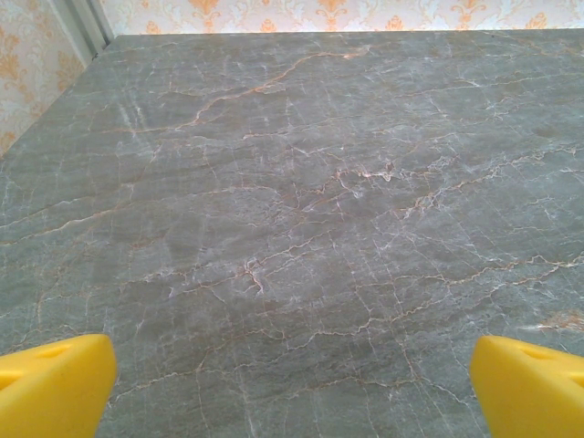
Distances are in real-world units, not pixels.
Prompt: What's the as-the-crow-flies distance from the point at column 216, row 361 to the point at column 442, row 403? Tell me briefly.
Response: Estimated: 10.0cm.

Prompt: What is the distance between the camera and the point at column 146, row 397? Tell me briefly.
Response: Somewhere near 16.0cm.

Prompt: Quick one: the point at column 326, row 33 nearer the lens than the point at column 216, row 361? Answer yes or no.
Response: no

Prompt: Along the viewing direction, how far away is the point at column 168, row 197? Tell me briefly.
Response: Close to 23.9cm.

